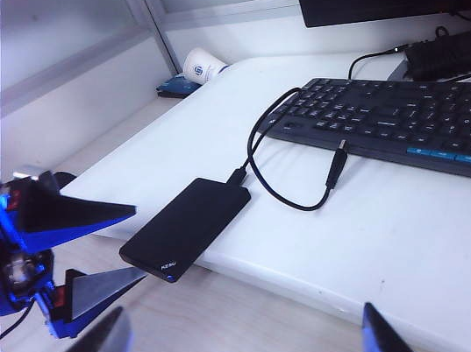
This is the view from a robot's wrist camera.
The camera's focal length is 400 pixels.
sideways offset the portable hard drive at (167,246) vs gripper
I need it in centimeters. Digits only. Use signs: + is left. 10.6
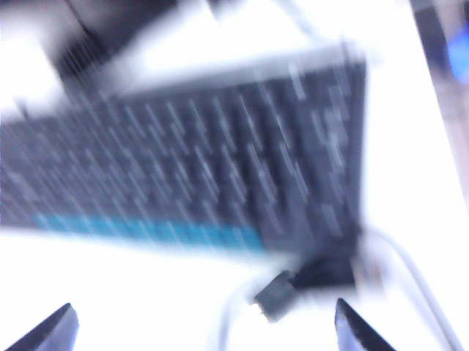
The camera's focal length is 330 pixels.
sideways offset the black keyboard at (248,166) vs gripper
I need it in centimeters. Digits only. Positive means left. -1.2
